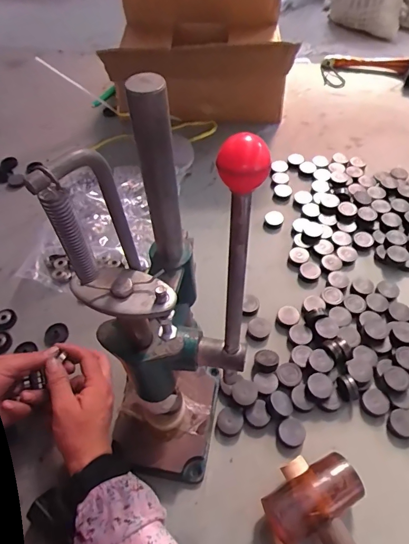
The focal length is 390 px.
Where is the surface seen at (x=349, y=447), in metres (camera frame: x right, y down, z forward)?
(0.179, 0.218, 0.476)

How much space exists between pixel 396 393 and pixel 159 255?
14.07 inches

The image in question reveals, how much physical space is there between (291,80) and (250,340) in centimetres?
73.2

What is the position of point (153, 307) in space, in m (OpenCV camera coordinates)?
(-0.035, 0.024, 0.259)

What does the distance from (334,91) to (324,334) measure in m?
0.691

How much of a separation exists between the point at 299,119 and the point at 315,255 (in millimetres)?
400

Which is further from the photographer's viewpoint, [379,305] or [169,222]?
[379,305]

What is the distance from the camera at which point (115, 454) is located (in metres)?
0.447

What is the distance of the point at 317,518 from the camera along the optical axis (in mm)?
395

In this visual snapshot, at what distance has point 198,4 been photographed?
0.814 m

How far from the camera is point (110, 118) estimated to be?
874mm

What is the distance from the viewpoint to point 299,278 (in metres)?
0.623

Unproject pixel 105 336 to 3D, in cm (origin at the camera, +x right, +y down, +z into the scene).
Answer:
(-8.4, 5.5, 32.8)

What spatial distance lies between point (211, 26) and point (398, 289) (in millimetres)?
718

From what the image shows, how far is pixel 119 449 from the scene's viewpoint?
45.4 cm

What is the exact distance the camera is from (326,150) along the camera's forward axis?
809mm

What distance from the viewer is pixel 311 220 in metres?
0.687

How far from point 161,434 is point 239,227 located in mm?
301

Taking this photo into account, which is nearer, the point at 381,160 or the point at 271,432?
the point at 271,432

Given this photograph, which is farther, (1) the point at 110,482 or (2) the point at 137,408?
(2) the point at 137,408

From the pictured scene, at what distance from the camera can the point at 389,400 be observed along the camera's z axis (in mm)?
495

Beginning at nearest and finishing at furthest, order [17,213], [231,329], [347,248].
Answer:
[231,329] < [347,248] < [17,213]

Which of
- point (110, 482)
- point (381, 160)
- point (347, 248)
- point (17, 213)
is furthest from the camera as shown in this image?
point (381, 160)
